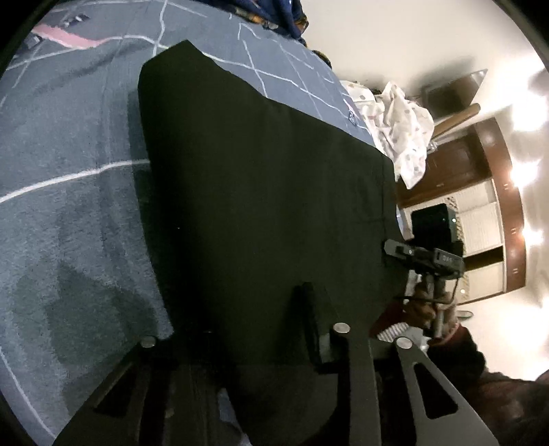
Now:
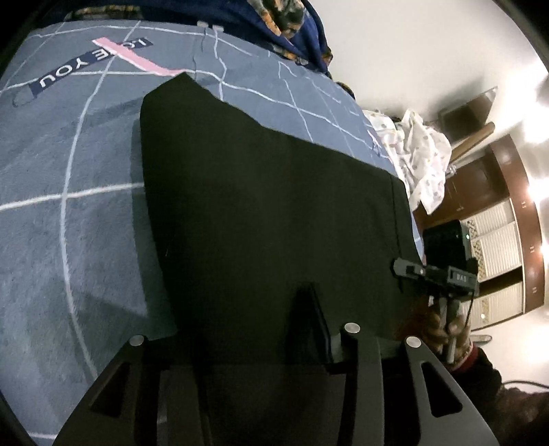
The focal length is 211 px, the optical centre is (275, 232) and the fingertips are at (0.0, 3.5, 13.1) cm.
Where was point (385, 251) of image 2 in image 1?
[373, 231]
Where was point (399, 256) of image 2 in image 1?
[387, 236]
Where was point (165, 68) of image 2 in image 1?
[93, 39]
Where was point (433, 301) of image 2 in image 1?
[420, 279]
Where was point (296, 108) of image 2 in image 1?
[253, 69]
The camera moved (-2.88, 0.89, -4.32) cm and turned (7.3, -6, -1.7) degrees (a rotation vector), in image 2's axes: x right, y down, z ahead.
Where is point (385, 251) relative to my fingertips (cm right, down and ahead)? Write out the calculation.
In image 1: (373, 231)
Lens distortion: too large to triangulate
Estimated depth ≈ 20.3 cm
Right of the camera ≈ 11.8 cm
Down from the camera ≈ 2.0 cm
Offset = (right, down, depth) - fingertips = (11.8, 2.0, 20.3) - (0.0, 3.5, 13.1) = (11.8, -1.5, 7.2) cm
Is that point where the fingertips would close? no
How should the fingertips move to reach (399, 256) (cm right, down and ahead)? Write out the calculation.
In image 1: (387, 236)
Lens distortion: too large to triangulate
Estimated depth ≈ 21.3 cm
Right of the camera ≈ 14.4 cm
Down from the camera ≈ 2.8 cm
Offset = (right, down, depth) - fingertips = (14.4, 2.8, 21.3) - (0.0, 3.5, 13.1) = (14.4, -0.7, 8.2) cm
Is that point where the fingertips would close? no
